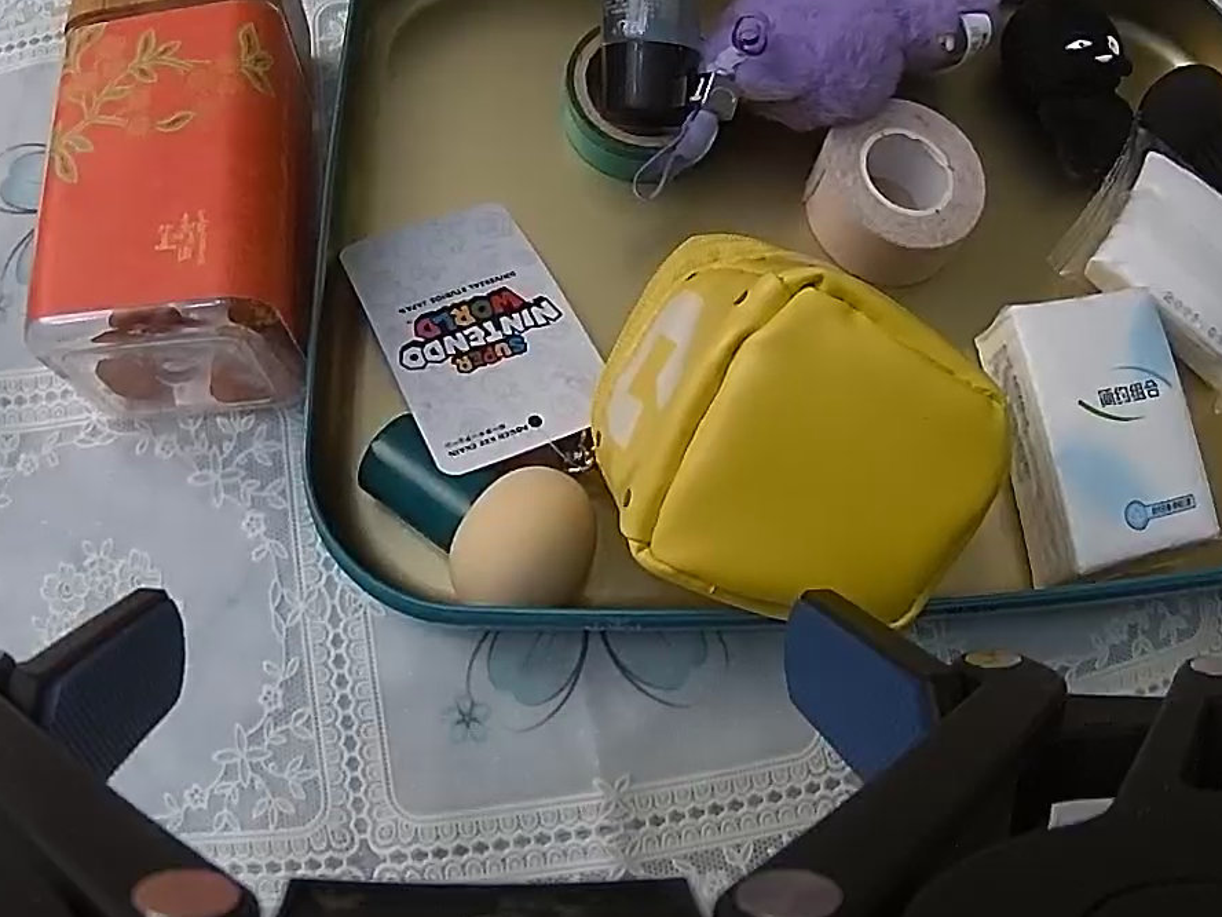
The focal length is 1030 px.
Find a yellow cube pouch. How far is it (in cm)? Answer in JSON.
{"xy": [800, 427], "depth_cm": 18.5}
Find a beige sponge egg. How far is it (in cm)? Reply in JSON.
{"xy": [524, 537], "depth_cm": 23.0}
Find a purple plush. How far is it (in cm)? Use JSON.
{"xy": [855, 41], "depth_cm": 26.2}
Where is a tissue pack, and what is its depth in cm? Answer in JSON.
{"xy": [1109, 434], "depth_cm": 23.7}
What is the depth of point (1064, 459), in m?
0.24
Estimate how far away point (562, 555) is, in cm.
23.0
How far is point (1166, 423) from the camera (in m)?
0.24
